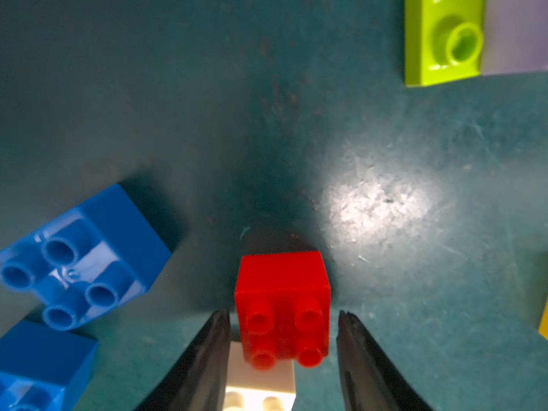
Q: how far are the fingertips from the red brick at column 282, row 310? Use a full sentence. From the end effector fingertips to the red brick at column 282, row 310 it is 1.0 inches.
